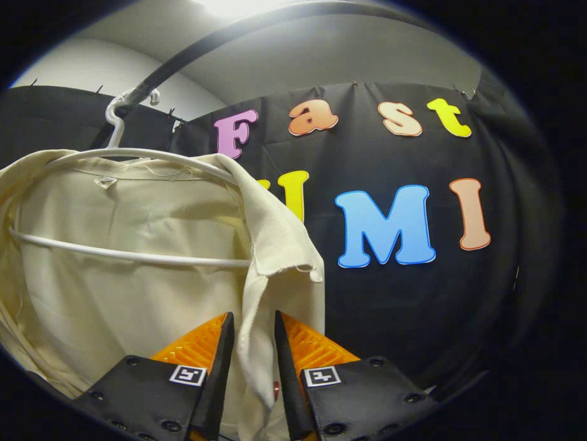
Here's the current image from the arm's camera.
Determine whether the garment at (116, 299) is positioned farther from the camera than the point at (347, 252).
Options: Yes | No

No

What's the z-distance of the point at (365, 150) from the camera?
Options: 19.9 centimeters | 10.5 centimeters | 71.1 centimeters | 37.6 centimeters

71.1 centimeters

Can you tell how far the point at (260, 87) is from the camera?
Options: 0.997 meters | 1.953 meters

1.953 meters

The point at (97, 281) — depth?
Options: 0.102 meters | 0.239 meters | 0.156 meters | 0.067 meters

0.102 meters

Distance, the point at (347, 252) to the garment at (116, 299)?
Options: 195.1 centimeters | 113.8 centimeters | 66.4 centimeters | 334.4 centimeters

66.4 centimeters

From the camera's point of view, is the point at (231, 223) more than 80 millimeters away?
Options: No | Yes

Yes

